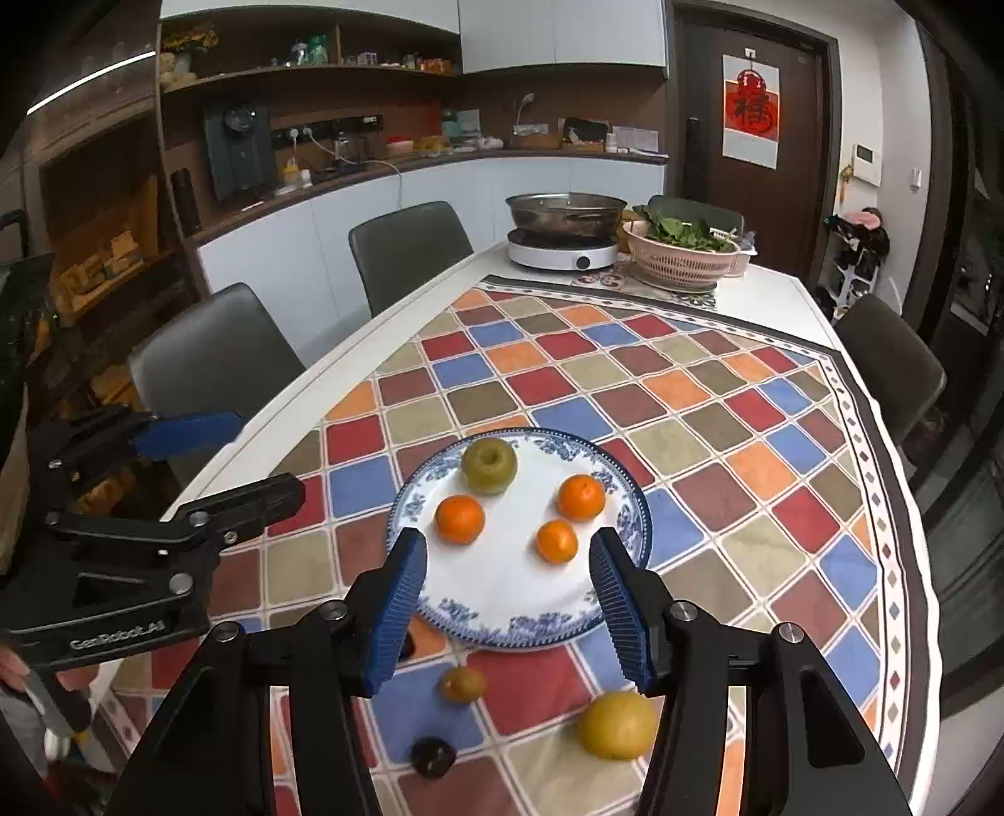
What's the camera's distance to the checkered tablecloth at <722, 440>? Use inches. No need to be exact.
It's roughly 15 in from the lens.
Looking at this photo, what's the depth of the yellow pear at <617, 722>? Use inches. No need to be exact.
About 6 in from the camera.
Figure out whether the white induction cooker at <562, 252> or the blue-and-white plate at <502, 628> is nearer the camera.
The blue-and-white plate.
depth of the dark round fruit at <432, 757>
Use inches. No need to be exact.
Approximately 7 in.
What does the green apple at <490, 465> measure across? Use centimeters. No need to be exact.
roughly 5 cm
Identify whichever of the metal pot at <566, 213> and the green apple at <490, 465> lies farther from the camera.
The metal pot is the farther one.
